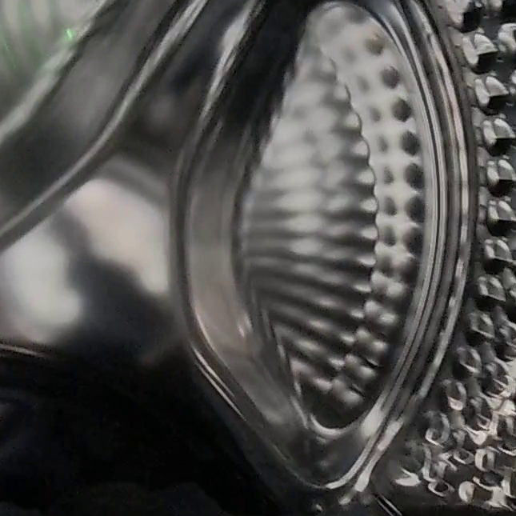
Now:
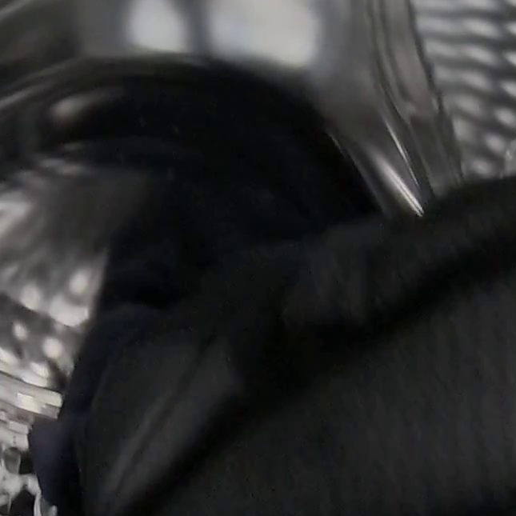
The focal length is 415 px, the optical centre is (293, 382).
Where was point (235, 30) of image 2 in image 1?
[84, 300]
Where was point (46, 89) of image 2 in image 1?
out of view
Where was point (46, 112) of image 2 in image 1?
out of view
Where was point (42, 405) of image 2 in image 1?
out of view
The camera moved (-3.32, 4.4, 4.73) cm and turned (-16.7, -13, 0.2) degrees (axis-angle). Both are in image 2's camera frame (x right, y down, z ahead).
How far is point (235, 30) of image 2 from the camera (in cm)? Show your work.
Same point in image 1: (84, 300)
Lens distortion: too large to triangulate
Estimated depth: about 12.6 cm
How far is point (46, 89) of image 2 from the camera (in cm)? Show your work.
Same point in image 1: out of view, so can't triangulate
Estimated depth: about 12.1 cm
